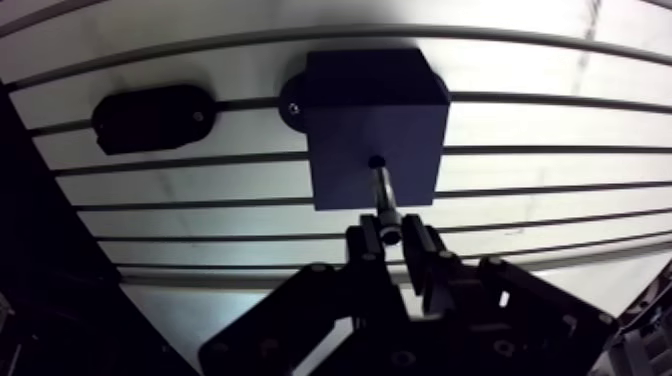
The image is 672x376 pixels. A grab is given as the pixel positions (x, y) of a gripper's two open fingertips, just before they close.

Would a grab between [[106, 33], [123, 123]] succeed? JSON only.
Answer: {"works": false, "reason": "finger_hits_object"}

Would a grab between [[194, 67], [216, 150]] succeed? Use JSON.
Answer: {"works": false, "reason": "slips"}

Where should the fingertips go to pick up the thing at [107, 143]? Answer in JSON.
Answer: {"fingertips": [[141, 75], [168, 154]]}

